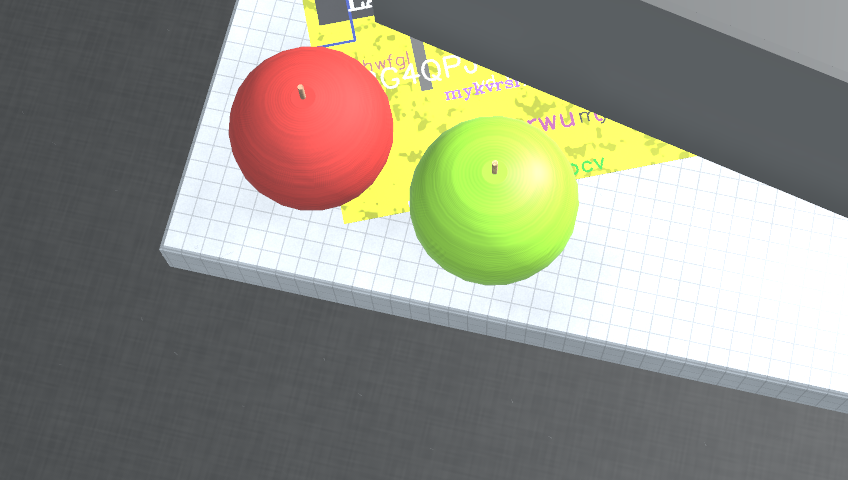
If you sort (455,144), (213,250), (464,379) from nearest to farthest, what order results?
(455,144)
(213,250)
(464,379)

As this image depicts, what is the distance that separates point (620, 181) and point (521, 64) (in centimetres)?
7.3

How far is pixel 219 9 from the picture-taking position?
164.0cm

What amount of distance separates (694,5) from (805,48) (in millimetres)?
58

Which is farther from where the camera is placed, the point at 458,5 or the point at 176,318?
the point at 176,318

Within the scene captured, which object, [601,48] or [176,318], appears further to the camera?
[176,318]

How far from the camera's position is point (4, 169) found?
1584 millimetres

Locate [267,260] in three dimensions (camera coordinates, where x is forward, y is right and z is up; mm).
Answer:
(674, -74, -10)

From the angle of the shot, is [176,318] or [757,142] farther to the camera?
[176,318]

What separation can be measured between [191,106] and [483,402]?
46.8 cm

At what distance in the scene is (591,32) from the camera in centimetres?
62.1

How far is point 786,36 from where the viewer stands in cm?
69.9

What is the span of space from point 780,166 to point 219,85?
0.891 feet

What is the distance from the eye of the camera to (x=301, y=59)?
0.635 metres

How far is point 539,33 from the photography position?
25.34 inches

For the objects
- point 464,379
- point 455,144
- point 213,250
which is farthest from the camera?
point 464,379

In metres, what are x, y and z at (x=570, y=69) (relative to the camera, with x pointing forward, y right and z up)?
(0.662, 0.068, 0.079)

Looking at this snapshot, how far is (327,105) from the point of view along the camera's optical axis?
62.4 centimetres

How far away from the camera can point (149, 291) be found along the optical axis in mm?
1532

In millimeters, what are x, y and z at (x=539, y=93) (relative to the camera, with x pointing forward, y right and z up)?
(697, 56, 71)

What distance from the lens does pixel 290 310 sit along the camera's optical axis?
1.520 metres

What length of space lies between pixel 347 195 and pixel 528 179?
0.285 ft

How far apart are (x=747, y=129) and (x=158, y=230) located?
1.015 metres
